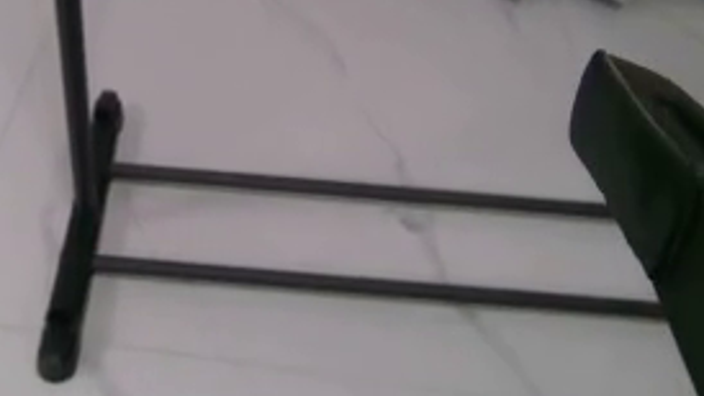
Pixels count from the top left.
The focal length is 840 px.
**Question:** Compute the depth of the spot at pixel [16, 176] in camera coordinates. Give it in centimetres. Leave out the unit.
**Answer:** 98.8

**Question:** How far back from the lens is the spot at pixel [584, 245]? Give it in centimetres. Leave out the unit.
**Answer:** 109.4

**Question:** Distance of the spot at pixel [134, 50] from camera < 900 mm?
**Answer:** No

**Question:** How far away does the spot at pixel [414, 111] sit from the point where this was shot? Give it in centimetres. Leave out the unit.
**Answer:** 120.4

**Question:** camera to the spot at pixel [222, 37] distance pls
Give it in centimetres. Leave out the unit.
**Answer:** 123.6

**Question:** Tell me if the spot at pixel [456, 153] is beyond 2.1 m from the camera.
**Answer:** No

